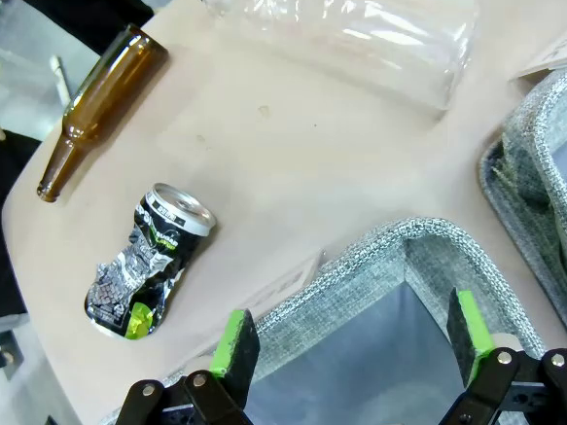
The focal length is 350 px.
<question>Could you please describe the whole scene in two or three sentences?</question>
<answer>A pale tabletop holds a brown glass bottle, a crumpled drink can and a clear plastic item near the top edge. Two grey fabric bins sit on the right and at the bottom. The two fingers of a gripper reach in from the bottom, over the nearer bin.</answer>
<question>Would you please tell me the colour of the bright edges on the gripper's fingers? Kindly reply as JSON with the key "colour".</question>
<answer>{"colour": "green"}</answer>
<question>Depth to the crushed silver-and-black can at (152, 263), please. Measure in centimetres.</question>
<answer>23.8 cm</answer>
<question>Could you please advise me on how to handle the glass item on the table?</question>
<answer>Please grip it gently but securely around its body and set it down softly, as glass can break.</answer>
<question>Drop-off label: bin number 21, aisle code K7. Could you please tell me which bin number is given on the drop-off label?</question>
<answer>The label gives bin number 21.</answer>
